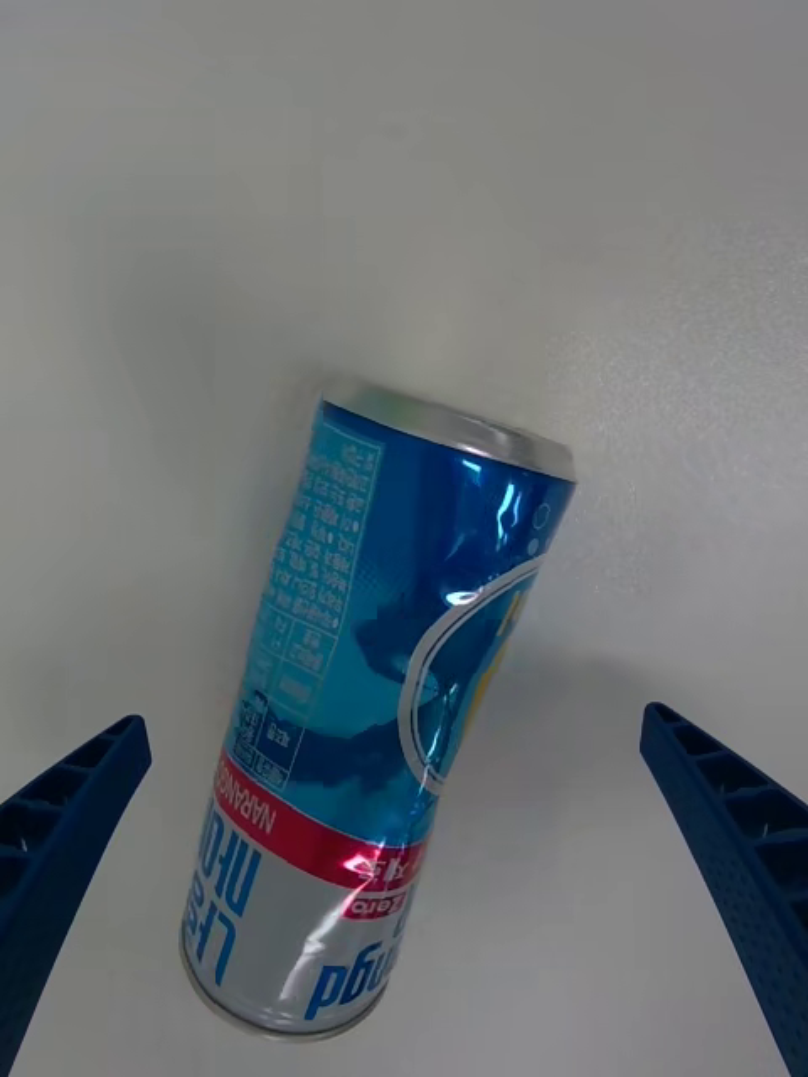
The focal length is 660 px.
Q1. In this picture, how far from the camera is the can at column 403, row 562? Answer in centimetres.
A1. Approximately 11.2 centimetres.

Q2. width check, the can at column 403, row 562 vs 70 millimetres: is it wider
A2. No.

